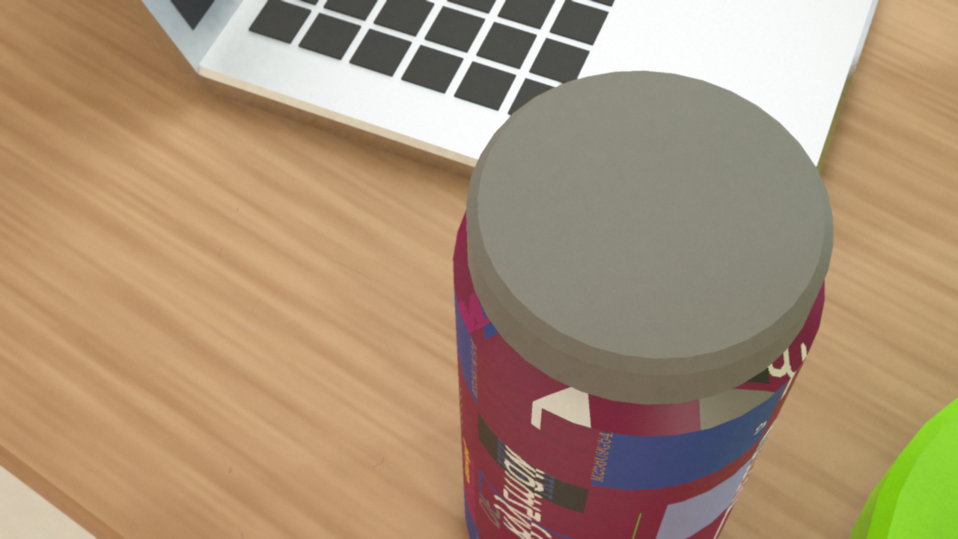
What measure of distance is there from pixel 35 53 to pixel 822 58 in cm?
27.1

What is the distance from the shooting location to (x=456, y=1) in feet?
1.378

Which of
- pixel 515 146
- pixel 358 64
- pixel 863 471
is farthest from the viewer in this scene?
pixel 358 64

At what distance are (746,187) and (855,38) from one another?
0.740 feet

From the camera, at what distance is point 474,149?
0.388 meters

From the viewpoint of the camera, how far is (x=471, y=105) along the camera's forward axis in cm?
39.8

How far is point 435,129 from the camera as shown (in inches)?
15.46

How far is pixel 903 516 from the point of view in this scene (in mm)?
300

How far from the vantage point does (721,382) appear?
0.201 metres

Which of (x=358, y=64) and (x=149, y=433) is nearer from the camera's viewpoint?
(x=149, y=433)

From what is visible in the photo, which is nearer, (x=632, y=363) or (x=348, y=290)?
(x=632, y=363)

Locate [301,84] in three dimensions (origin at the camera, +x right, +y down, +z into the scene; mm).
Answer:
(-59, -61, 403)

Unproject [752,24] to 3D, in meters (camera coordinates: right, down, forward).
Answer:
(0.093, -0.084, 0.415)

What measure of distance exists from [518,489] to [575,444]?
38mm

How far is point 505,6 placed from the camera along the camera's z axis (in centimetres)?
41.9

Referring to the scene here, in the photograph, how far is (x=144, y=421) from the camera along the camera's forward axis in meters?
0.353

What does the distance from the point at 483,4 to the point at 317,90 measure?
0.216 ft

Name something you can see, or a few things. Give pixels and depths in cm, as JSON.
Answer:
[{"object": "jar", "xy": [631, 307], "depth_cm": 19.9}]
